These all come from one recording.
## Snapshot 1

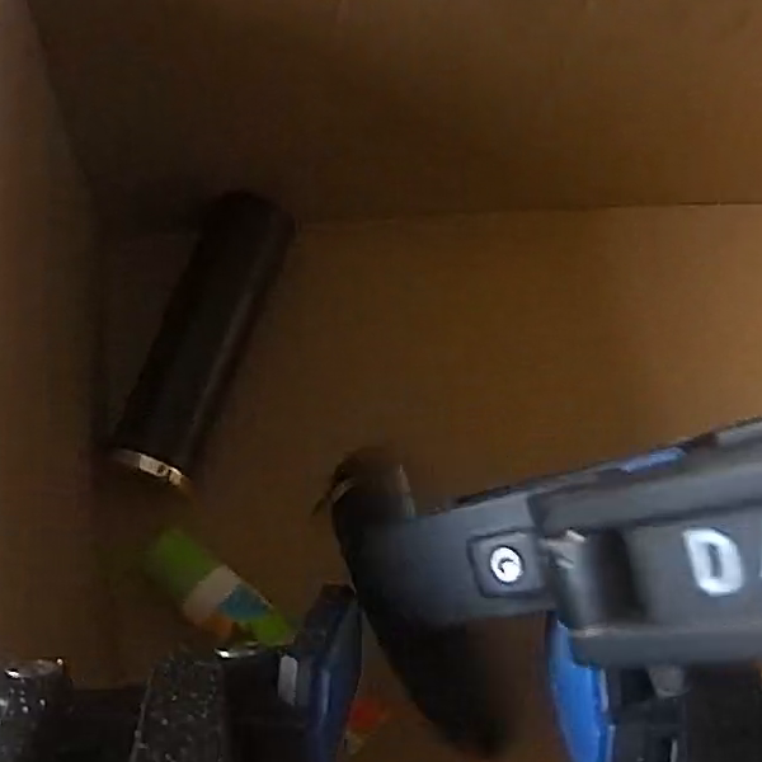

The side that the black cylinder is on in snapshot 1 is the left.
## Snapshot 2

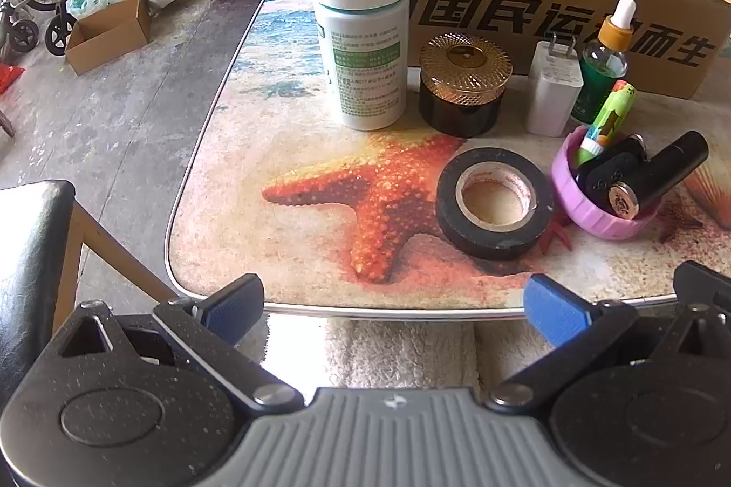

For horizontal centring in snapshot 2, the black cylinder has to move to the left.
